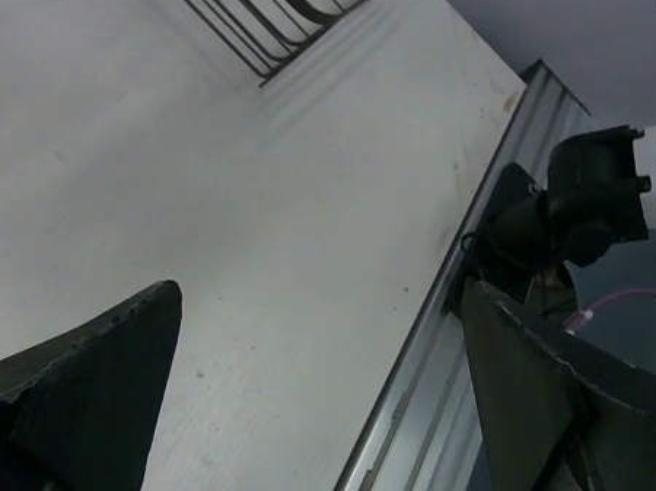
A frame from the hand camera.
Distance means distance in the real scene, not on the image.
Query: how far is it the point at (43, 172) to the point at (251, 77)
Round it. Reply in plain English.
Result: Approximately 18 cm.
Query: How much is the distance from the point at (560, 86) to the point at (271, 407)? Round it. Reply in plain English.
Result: About 57 cm, straight-line.
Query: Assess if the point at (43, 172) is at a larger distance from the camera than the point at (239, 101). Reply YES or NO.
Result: NO.
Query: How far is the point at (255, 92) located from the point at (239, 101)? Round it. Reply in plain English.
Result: Roughly 2 cm in a straight line.
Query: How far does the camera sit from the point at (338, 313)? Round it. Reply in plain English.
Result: Close to 42 cm.
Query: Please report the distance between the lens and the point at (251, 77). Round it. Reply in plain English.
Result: I'd estimate 46 cm.
